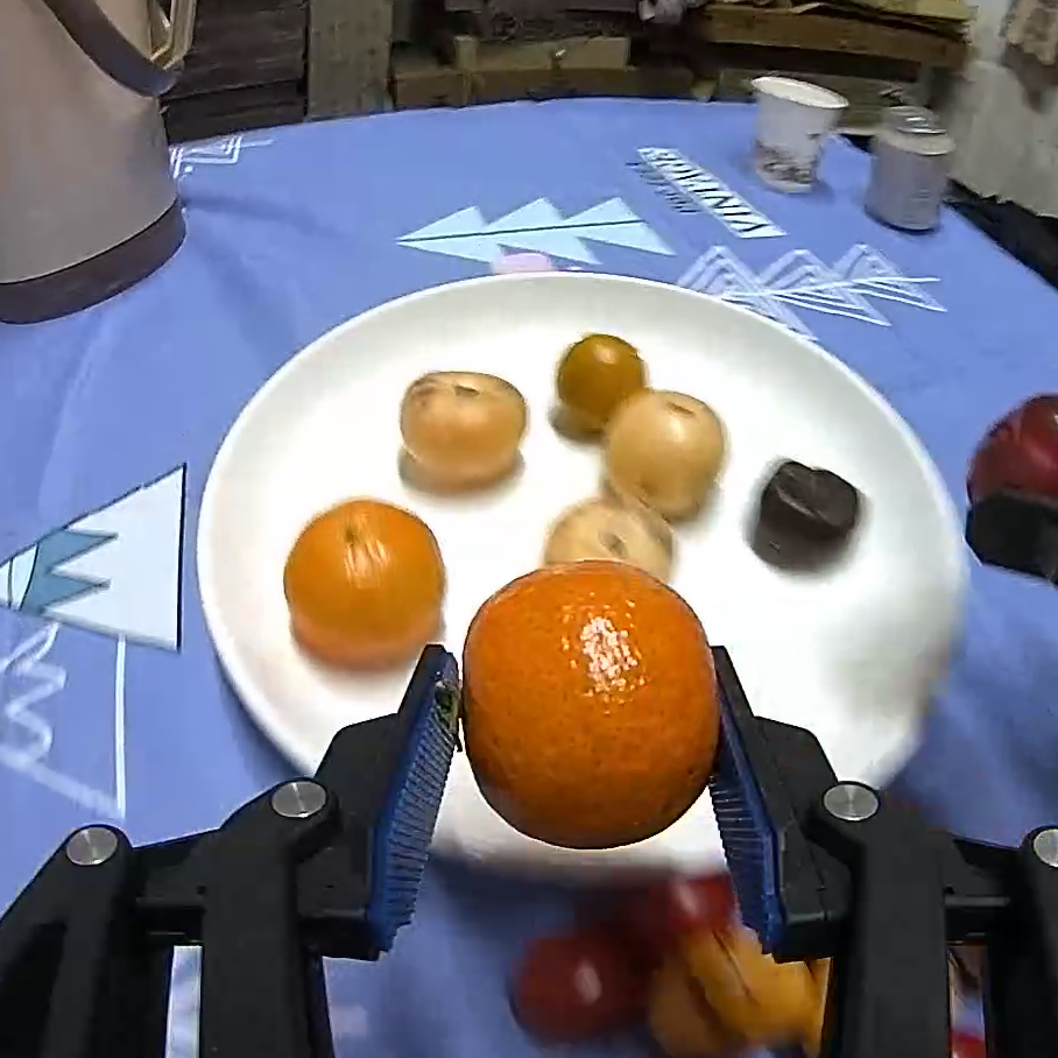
- Suppose the robot spins its wrist half a turn around the camera's viewing axis. Would the orange near (590, 681) then appear right or left of the beige thermos jug?
- left
- Panning a tight window horizontally from the orange near (590, 681) toward the beige thermos jug: is that a pan to the left or right?
- left
- In the OpenGL convention, where the camera looks down the negative z axis, which object has the more negative z value, the orange near (590, 681) or the beige thermos jug?
- the beige thermos jug
- If the orange near (590, 681) is ranked as less distant from the camera than the beige thermos jug, is that ranking correct or wrong?
- correct
- Which way does the white plate near (843, 649) travel if it's shoved inward, toward the photo's middle, left or right?
- left
- Which side should I shove the white plate near (843, 649) from, left or right, so it slides out of the frame across the closer side edge?
- left
